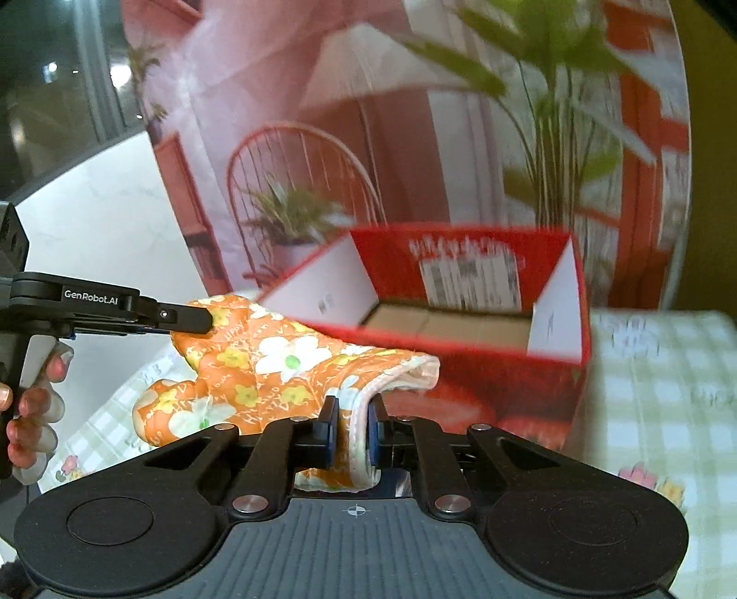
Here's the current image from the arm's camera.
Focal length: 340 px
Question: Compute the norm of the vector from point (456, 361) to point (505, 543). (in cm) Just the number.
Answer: 18.9

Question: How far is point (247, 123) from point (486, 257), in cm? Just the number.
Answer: 54.6

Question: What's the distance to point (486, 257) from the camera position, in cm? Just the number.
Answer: 40.0

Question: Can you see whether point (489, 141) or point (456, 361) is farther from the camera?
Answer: point (489, 141)

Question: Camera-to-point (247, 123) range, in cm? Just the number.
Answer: 60.4

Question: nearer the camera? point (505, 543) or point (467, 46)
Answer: point (505, 543)

